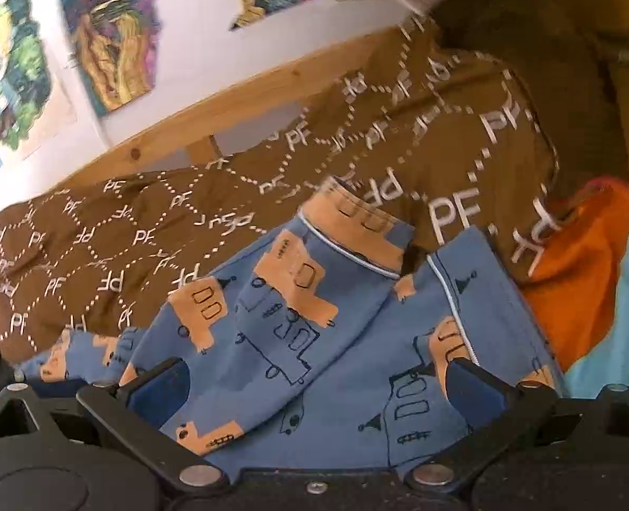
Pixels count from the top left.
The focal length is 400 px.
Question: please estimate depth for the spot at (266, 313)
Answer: The spot at (266, 313) sits about 0.265 metres away.

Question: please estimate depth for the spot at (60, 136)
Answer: The spot at (60, 136) sits about 0.635 metres away.

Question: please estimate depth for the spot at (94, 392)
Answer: The spot at (94, 392) sits about 0.080 metres away.

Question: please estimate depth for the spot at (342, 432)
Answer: The spot at (342, 432) sits about 0.177 metres away.

